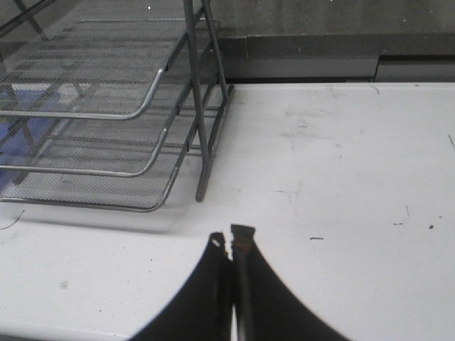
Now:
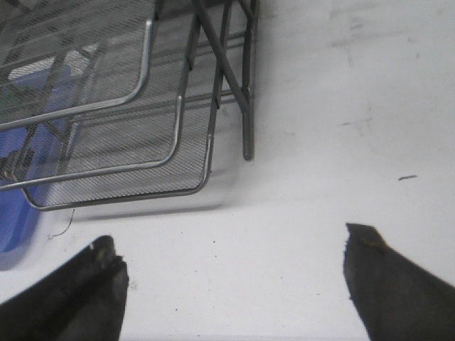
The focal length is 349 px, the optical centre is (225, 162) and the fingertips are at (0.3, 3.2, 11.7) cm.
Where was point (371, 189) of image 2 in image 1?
[288, 242]
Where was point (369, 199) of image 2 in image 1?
[285, 249]
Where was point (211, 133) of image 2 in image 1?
[177, 167]
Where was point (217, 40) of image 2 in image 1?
[200, 101]
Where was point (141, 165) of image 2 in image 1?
[113, 173]
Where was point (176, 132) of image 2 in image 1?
[154, 153]
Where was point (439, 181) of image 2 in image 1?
[338, 245]
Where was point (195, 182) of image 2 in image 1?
[152, 203]
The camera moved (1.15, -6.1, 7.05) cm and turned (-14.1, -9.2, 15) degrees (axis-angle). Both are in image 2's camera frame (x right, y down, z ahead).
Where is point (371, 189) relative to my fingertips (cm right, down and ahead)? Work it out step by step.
In image 1: (288, 242)
Lens distortion: small
With the camera's turn undone = (288, 242) rotated by (14.1, 9.2, -15) degrees = (354, 130)
Disparity in y = 130 − 189 = -59 px
Pixels from centre = 130 − 162 = -32 px
Depth = (focal length × move down − pixels from centre × move ahead) / disparity = (349 × (-6.1) − (-32) × 7.05) / (-59) = (-2128.9 − (-225.6)) / (-59) = -1903.3 / (-59) = 32.3 cm
Right of the camera = (x − centre x) × depth / focal length = (371 − 225) × 32.3 / 349 = 13.5 cm
Down from the camera = (y − centre y) × depth / focal length = (189 − 162) × 32.3 / 349 = 2.5 cm
From the fingertips = (right, down, depth) − fingertips = (13.5, 2.5, 32.3) − (0.3, 3.2, 11.7) = (13.2, -0.7, 20.6) cm
Is that point where the fingertips would close? no
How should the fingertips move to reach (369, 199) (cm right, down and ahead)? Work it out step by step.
In image 1: (285, 249)
Lens distortion: small
With the camera's turn undone = (285, 249) rotated by (14.1, 9.2, -15) degrees = (352, 138)
Disparity in y = 138 − 199 = -61 px
Pixels from centre = 138 − 162 = -24 px
Depth = (focal length × move down − pixels from centre × move ahead) / disparity = (349 × (-6.1) − (-24) × 7.05) / (-61) = (-2128.9 − (-169.2)) / (-61) = -1959.7 / (-61) = 32.1 cm
Right of the camera = (x − centre x) × depth / focal length = (369 − 225) × 32.1 / 349 = 13.2 cm
Down from the camera = (y − centre y) × depth / focal length = (199 − 162) × 32.1 / 349 = 3.4 cm
From the fingertips = (right, down, depth) − fingertips = (13.2, 3.4, 32.1) − (0.3, 3.2, 11.7) = (12.9, 0.2, 20.4) cm
Is that point where the fingertips would close? no
